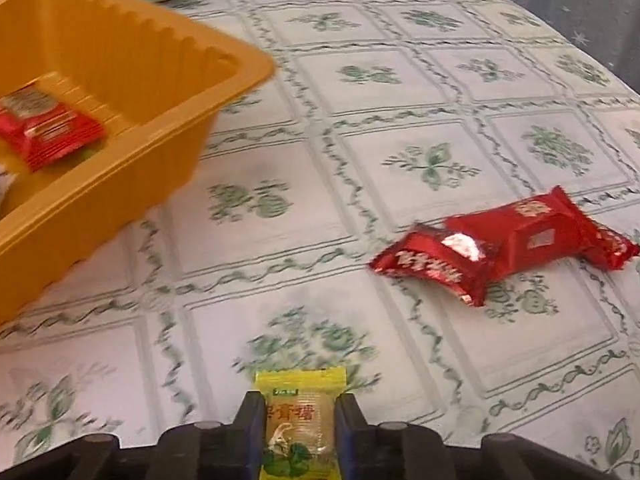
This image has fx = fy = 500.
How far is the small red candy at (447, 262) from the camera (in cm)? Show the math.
Physical size ~ 4.2 cm
Opposite edges: (393, 244), (486, 275)
Size in the image = sqrt((486 - 393)**2 + (275 - 244)**2) = 98 px
Depth = focal length * physical size / size in the image = 500 * 4.2 / 98 = 21.4 cm
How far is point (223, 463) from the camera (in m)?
0.095
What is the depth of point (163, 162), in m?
0.198
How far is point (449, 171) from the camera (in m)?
0.256
